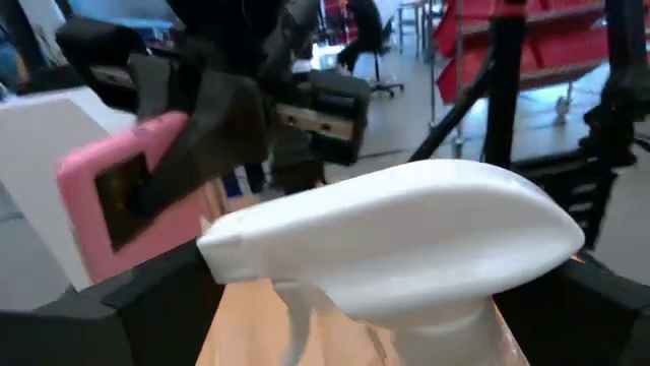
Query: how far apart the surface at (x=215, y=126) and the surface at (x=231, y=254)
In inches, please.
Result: 4.0
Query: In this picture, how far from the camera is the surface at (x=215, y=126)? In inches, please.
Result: 6.6
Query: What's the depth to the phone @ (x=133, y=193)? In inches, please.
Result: 5.7
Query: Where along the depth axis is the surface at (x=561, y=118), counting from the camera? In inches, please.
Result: 100.6
